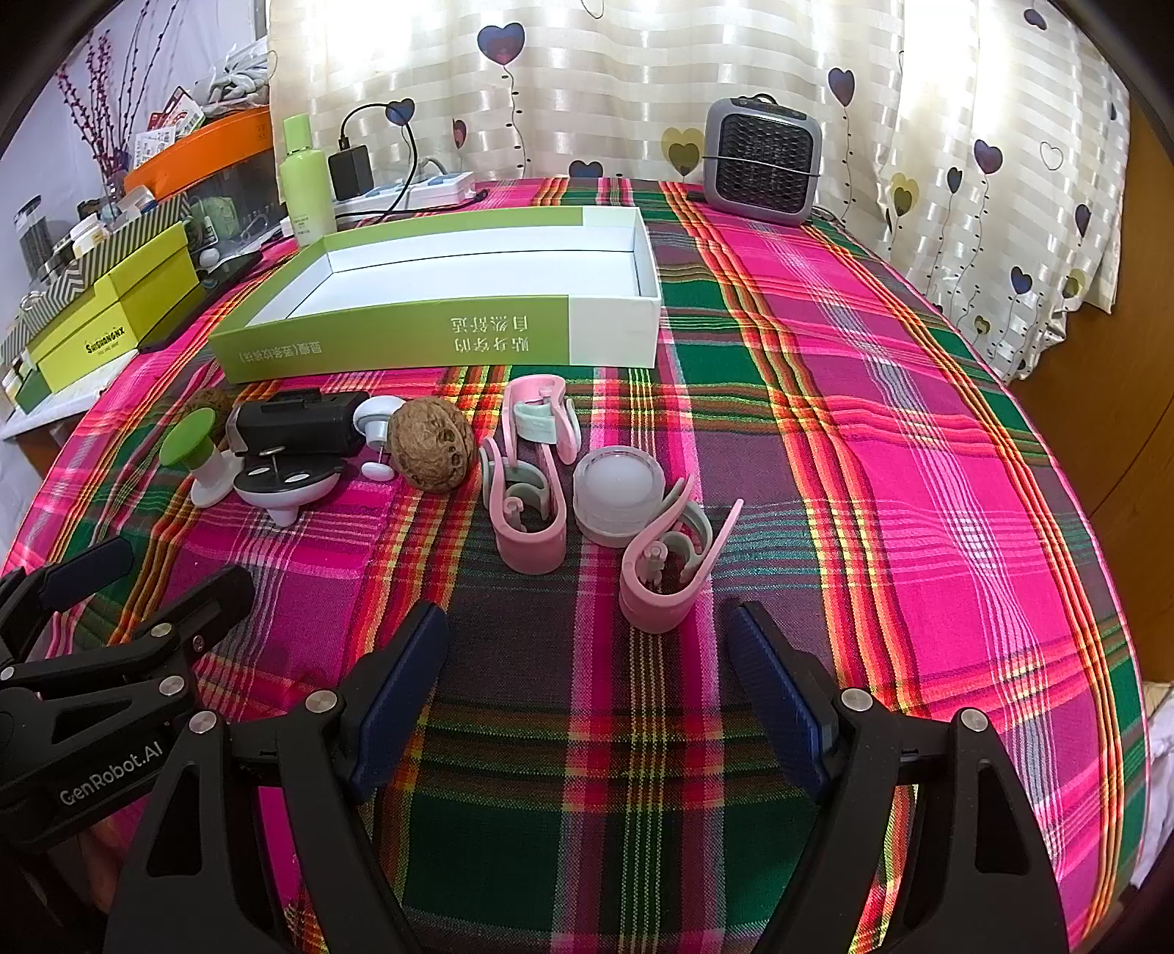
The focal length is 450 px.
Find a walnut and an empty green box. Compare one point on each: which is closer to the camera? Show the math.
Walnut: at (432, 451), depth ≈ 13.2 cm
Empty green box: at (411, 337), depth ≈ 18.4 cm
Compare the depths: 13.2 < 18.4
Answer: walnut
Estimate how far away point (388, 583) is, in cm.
12.7
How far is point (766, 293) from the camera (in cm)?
25.3
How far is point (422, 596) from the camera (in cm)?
12.5
